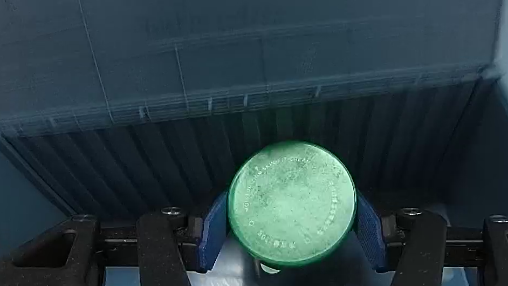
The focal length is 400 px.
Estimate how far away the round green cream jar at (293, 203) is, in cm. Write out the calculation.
True span ≈ 4.0 cm
Edges: (238, 239), (346, 169)
Span in pixels = √((346 - 238)² + (239 - 169)²) = 129 px
Distance from the camera = focal length · true span / span in pixels = 400 · 4.0 / 129 = 12.4 cm
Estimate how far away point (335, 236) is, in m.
0.11
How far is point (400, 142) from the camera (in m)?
0.17
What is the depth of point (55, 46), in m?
0.12
